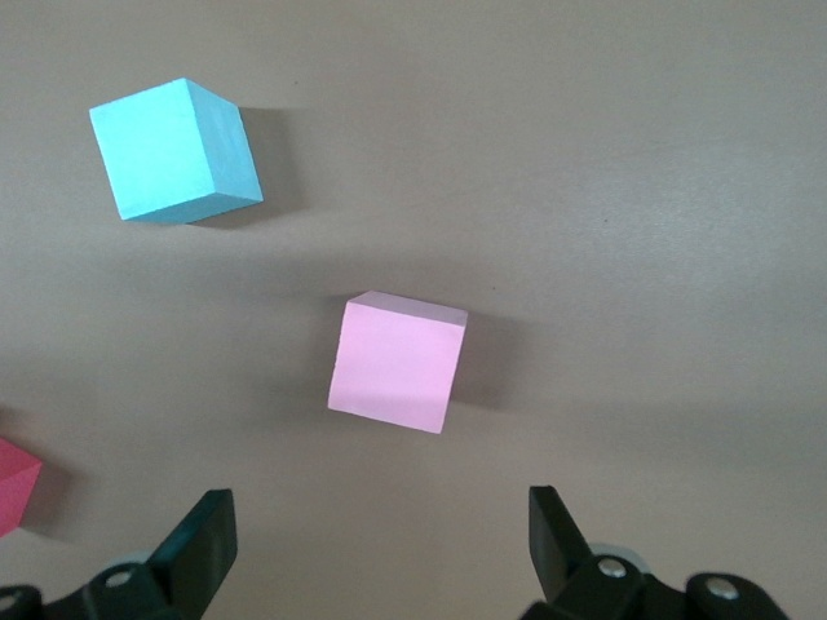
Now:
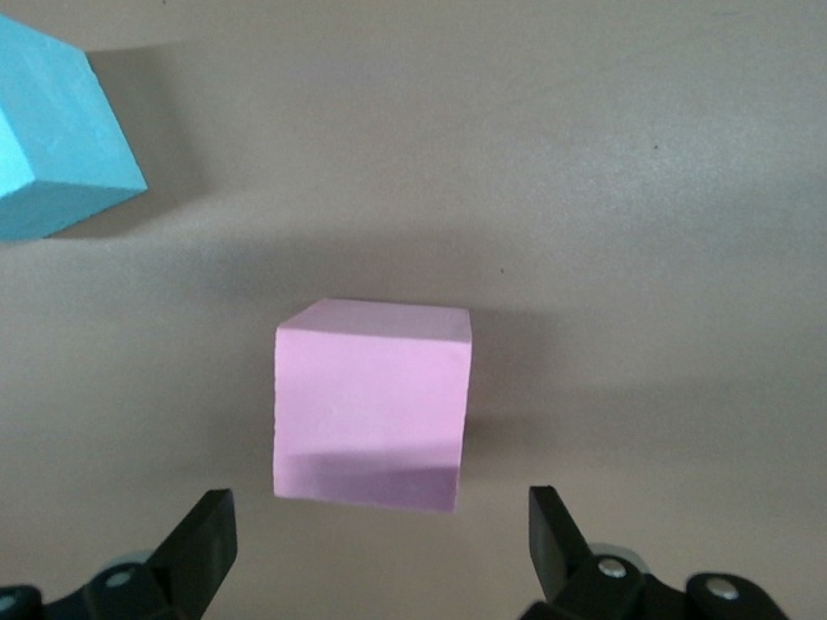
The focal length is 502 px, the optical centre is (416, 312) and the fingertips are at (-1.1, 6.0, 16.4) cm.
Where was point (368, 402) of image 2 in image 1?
[395, 355]
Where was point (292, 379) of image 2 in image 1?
[351, 335]
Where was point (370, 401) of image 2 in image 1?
[397, 355]
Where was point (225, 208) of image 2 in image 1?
[313, 221]
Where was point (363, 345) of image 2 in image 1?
[398, 319]
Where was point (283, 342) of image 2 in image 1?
[349, 311]
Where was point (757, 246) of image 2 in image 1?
[666, 295]
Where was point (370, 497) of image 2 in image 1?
[385, 415]
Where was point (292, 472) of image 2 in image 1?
[341, 394]
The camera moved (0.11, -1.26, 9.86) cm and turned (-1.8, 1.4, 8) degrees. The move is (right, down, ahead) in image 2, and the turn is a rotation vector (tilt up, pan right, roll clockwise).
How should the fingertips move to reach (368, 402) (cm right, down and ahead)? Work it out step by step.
Same point in image 1: (395, 355)
Lens distortion: small
With the camera's turn undone = (395, 355) rotated by (1.8, -1.4, -8) degrees = (388, 343)
Parallax in y = 343 - 402 = -59 px
Pixels from centre = 343 - 312 = 31 px
Depth = (focal length * move down - pixels from centre * move ahead) / parallax = (502 * (-1.26) - 31 * 9.86) / (-59) = (-632.52 - 305.66) / (-59) = -938.18 / (-59) = 15.9 cm
Right of the camera = (x - centre x) * depth / focal length = (368 - 416) * 15.9 / 502 = -1.5 cm
Down from the camera = (y - centre y) * depth / focal length = (402 - 312) * 15.9 / 502 = 2.9 cm
From the fingertips = (right, down, depth) - fingertips = (-1.5, 2.9, 15.9) - (-1.1, 6.0, 16.4) = (-0.4, -3.1, -0.5) cm
Would the fingertips close on that exact spot? no
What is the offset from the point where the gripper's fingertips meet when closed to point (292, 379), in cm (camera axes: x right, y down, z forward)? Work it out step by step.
Same point in image 1: (351, 335)
Lens distortion: small
With the camera's turn undone = (351, 335) rotated by (1.8, -1.4, -8) degrees = (341, 329)
Parallax in y = 329 - 379 = -50 px
Pixels from centre = 329 - 312 = 17 px
Depth = (focal length * move down - pixels from centre * move ahead) / parallax = (502 * (-1.26) - 17 * 9.86) / (-50) = (-632.52 - 167.62) / (-50) = -800.14 / (-50) = 16.0 cm
Right of the camera = (x - centre x) * depth / focal length = (292 - 416) * 16.0 / 502 = -4.0 cm
Down from the camera = (y - centre y) * depth / focal length = (379 - 312) * 16.0 / 502 = 2.1 cm
From the fingertips = (right, down, depth) - fingertips = (-4.0, 2.1, 16.0) - (-1.1, 6.0, 16.4) = (-2.9, -3.9, -0.4) cm
Would the fingertips close on that exact spot? no
